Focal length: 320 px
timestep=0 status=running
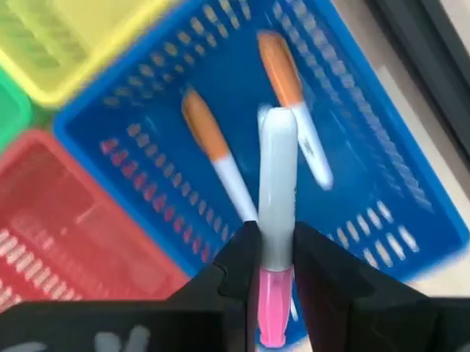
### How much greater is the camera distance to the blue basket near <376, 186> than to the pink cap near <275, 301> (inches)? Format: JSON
{"result_in": 3.0}

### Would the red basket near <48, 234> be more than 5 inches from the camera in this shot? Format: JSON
{"result": true}

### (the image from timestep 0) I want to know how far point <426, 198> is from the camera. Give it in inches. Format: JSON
{"result_in": 5.5}

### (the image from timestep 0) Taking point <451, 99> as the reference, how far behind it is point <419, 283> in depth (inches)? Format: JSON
{"result_in": 2.0}

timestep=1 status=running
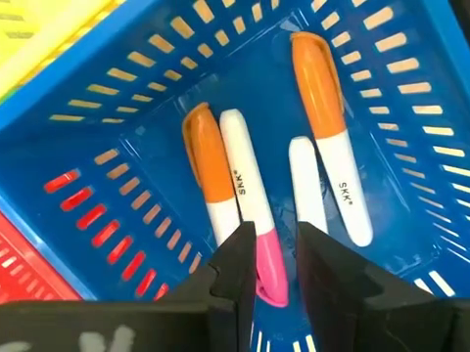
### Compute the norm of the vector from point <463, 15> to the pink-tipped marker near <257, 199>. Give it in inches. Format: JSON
{"result_in": 3.8}

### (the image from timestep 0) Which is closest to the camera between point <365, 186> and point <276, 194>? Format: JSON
{"result": "point <276, 194>"}

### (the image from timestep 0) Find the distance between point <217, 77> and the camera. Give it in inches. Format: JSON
{"result_in": 6.7}

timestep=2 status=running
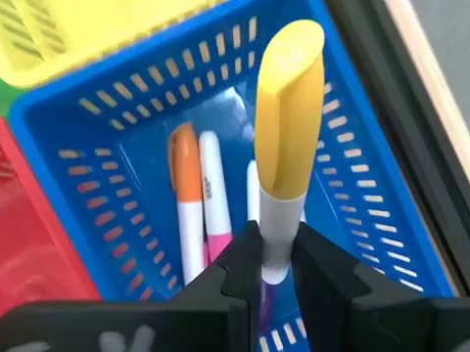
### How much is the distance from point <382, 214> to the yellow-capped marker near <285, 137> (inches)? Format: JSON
{"result_in": 3.4}

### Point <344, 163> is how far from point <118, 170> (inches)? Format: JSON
{"result_in": 4.2}

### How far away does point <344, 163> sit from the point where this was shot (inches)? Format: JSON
{"result_in": 5.5}

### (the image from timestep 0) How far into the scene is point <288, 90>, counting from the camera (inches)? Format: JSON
{"result_in": 6.3}

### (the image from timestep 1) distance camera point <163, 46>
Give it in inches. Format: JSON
{"result_in": 3.4}

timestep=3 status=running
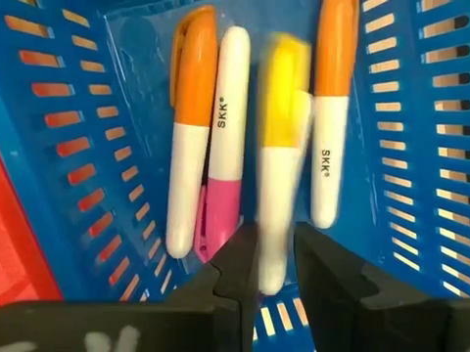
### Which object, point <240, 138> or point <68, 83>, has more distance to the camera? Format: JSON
{"result": "point <240, 138>"}

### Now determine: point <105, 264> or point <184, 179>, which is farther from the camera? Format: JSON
{"result": "point <184, 179>"}

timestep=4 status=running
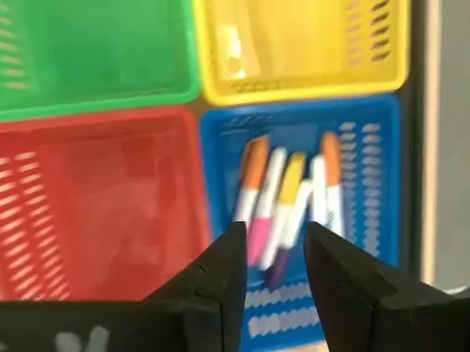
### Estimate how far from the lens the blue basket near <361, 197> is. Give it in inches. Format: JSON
{"result_in": 8.4}

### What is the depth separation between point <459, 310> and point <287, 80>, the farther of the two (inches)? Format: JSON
{"result_in": 7.0}

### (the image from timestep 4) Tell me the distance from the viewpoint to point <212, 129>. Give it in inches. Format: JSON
{"result_in": 6.7}

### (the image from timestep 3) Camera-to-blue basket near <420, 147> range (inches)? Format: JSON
{"result_in": 4.0}

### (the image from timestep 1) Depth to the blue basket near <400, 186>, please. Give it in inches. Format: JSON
{"result_in": 5.1}

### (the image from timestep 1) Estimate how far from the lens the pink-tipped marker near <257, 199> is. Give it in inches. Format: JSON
{"result_in": 5.0}

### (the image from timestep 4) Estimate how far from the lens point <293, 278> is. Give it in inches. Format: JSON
{"result_in": 9.7}

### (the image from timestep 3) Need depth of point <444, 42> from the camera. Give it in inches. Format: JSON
{"result_in": 3.3}

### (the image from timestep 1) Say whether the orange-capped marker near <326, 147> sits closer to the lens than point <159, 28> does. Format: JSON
{"result": false}

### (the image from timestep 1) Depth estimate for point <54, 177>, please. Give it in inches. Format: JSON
{"result_in": 3.8}

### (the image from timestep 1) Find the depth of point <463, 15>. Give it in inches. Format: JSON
{"result_in": 4.1}

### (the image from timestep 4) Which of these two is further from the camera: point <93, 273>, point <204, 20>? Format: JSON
{"result": "point <93, 273>"}

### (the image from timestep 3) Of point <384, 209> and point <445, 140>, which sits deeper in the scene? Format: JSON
{"result": "point <384, 209>"}

